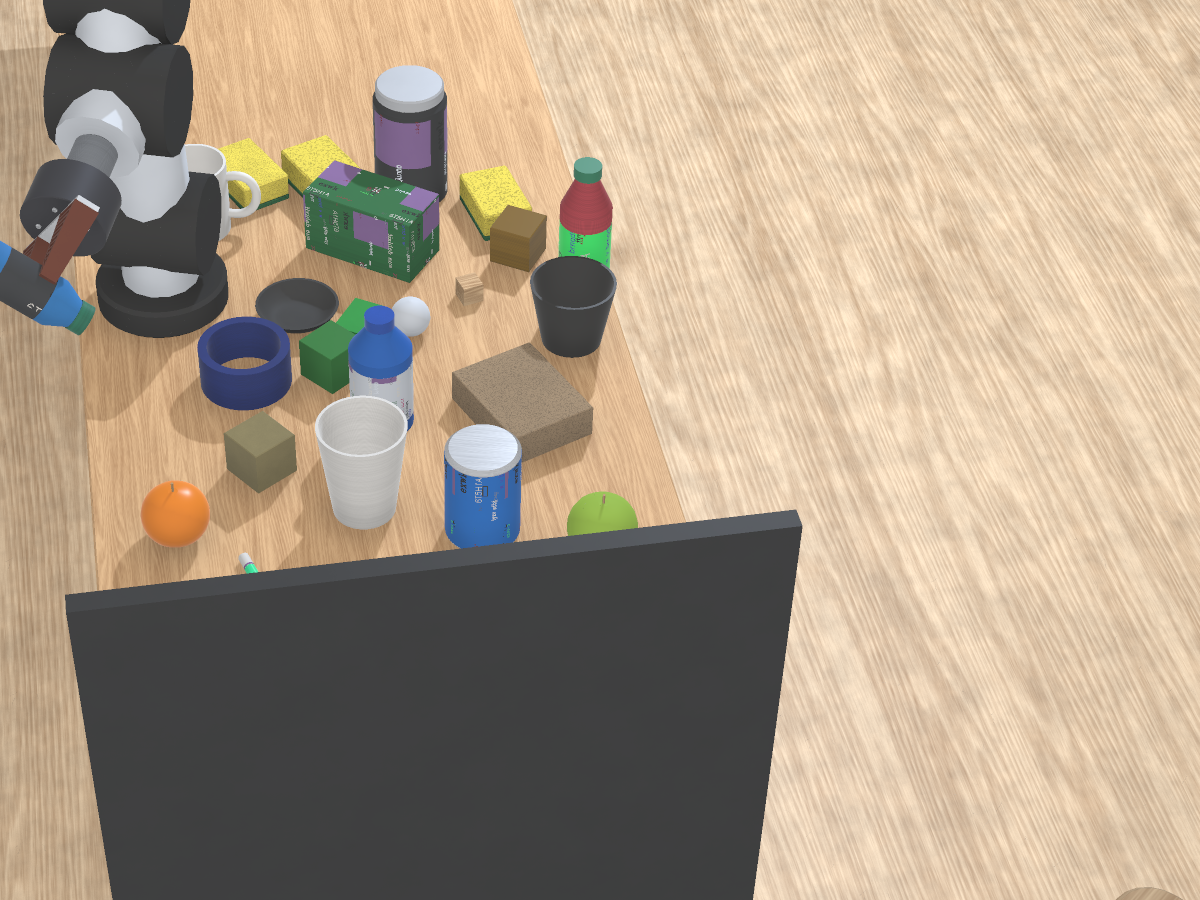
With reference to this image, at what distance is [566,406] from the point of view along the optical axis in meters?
2.42

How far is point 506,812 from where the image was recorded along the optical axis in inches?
83.64

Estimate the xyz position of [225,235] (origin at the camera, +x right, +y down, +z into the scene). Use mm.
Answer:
(-421, -241, 2667)

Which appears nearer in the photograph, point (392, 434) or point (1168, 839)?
point (392, 434)

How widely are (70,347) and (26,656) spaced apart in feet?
2.06

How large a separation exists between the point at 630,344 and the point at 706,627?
5.310ft

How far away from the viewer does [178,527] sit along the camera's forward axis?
2.26 m

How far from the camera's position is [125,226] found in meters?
2.46

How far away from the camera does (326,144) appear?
2741mm

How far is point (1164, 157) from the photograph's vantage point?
402.4cm

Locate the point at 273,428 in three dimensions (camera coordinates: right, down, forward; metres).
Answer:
(-0.325, -0.021, 2.358)

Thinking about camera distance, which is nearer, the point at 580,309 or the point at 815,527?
the point at 580,309

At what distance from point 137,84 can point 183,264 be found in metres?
0.30

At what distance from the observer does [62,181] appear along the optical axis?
2.16 meters

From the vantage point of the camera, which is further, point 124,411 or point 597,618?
point 124,411

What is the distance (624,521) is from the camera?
2272 mm

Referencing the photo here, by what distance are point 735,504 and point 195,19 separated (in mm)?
1001

